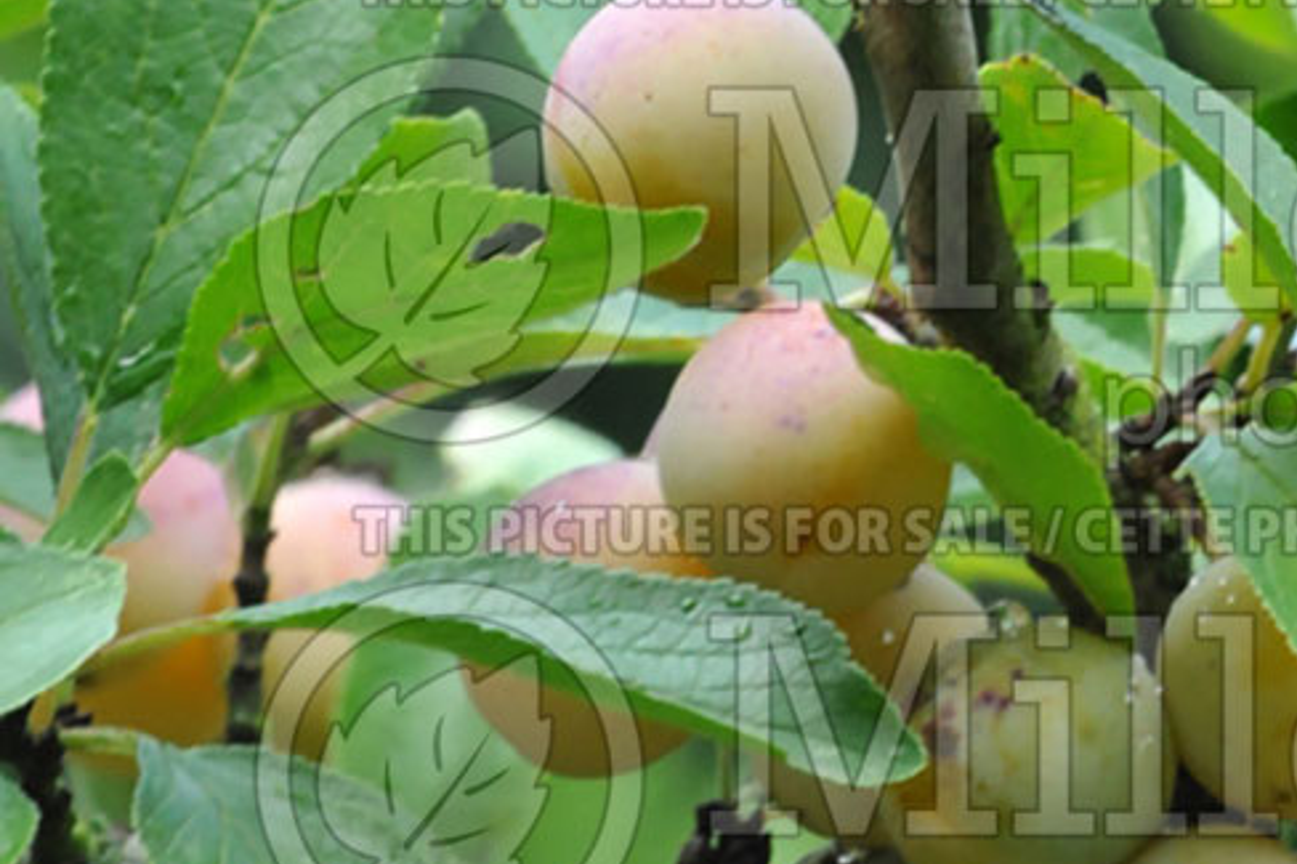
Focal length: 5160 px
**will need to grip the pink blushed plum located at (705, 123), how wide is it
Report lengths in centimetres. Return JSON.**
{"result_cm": 2.9}

